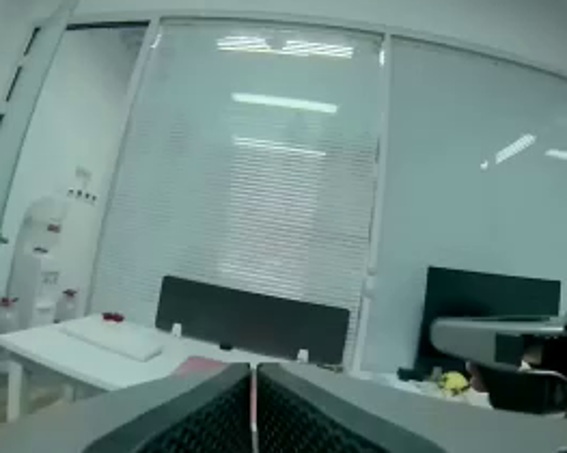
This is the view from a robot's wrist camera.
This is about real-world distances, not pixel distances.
Operator: Give me the direct distance from the point at <402, 85> to the point at <50, 249>. Use a full sentence.
Robot: The point at <402, 85> and the point at <50, 249> are 2.54 metres apart.
Operator: Give me the direct distance from the point at <29, 9> to the point at <50, 216>. Use a full sentence.
Robot: The point at <29, 9> and the point at <50, 216> are 1.51 metres apart.
Operator: Give me the direct distance from the point at <466, 95> to the point at <475, 160>. Use a full sentence.
Robot: The point at <466, 95> and the point at <475, 160> are 0.34 metres apart.
Operator: What's the z-distance of the point at <466, 95> from the camera? Use a full sentence.
Robot: Relative to the camera, the point at <466, 95> sits at a depth of 1.45 metres.
Operator: Is the point at <50, 249> more than 3 metres from where the picture was taken?
Robot: No
Operator: Which is nearer to the camera, would you say: the point at <402, 85> or the point at <50, 216>? Use a full sentence.
Robot: The nearer to the camera, of the point at <402, 85> and the point at <50, 216>, is the point at <402, 85>.
Operator: Could you estimate how far the point at <29, 9> is from the camera? Use a full sentence.
Robot: The picture puts the point at <29, 9> at a depth of 1.52 metres.
